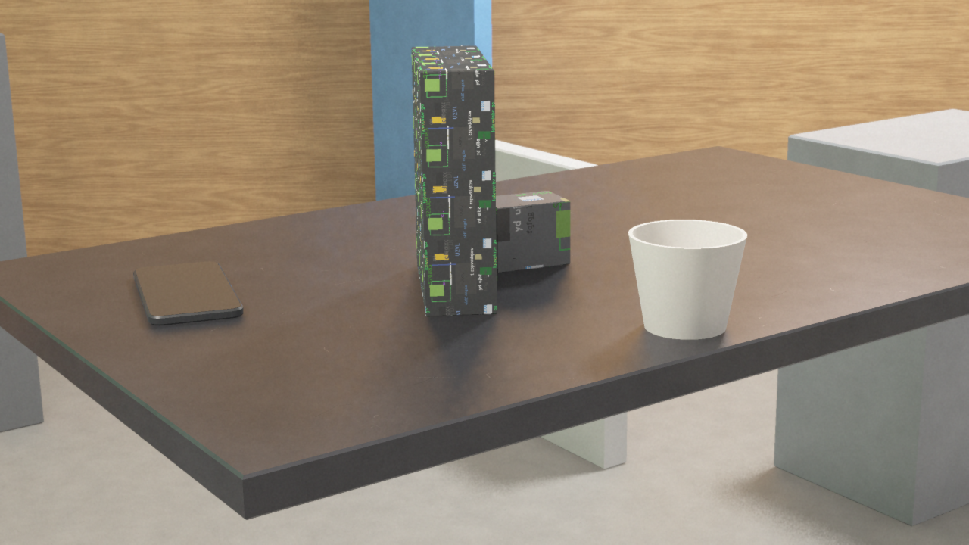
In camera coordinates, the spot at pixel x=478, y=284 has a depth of 118.7 cm.
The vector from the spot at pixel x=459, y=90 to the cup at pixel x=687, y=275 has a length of 22.9 cm.
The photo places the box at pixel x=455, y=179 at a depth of 116.2 cm.
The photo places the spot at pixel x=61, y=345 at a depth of 113.8 cm.
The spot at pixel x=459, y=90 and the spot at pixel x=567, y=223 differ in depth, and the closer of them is the spot at pixel x=459, y=90.
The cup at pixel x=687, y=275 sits 110.2 cm from the camera.
